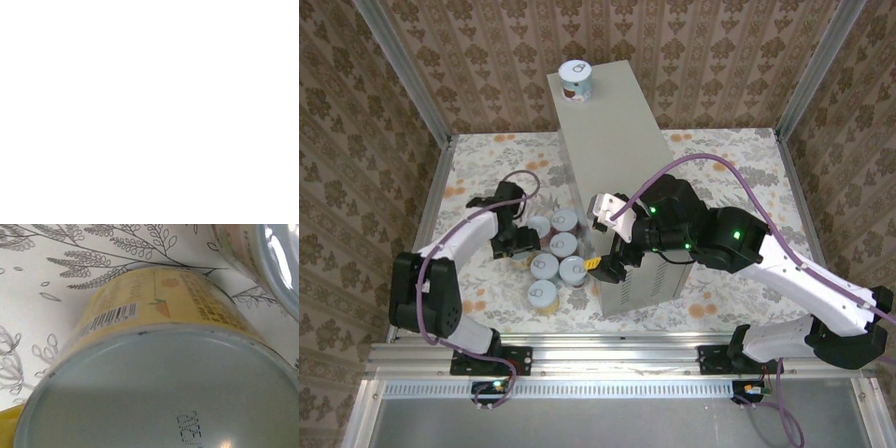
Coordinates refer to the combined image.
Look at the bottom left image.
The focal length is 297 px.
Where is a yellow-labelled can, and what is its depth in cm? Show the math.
Pixel: (171, 414)
Edge pixels: (43, 378), (297, 378)
Size in pixels = 297 − 43 = 254 px
True size ≈ 5.7 cm
Depth = focal length × true size / size in pixels = 297 × 5.7 / 254 = 6.7 cm
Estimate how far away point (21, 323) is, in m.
0.134
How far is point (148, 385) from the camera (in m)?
0.067
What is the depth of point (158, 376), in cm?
6.6
